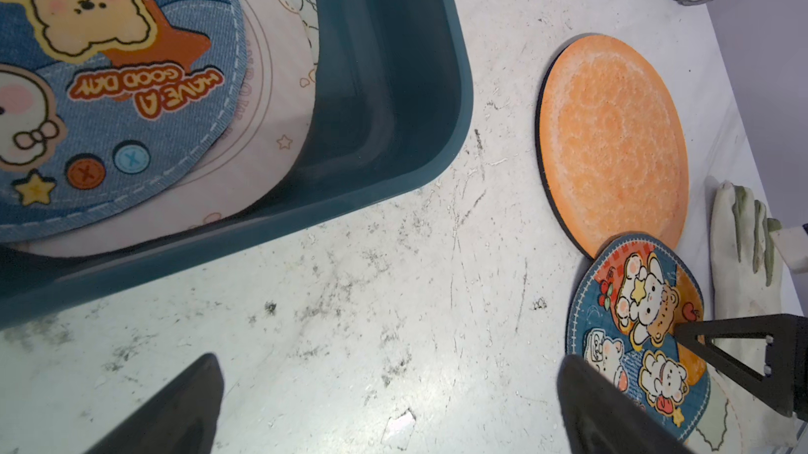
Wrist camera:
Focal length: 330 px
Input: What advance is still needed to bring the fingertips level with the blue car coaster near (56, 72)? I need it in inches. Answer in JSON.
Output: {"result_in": 3.4}
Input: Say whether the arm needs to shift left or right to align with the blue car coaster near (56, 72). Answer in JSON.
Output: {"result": "left"}
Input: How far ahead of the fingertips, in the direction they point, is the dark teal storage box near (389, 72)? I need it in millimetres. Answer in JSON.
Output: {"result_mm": 163}
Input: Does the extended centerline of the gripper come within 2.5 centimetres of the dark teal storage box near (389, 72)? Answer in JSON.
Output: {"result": false}
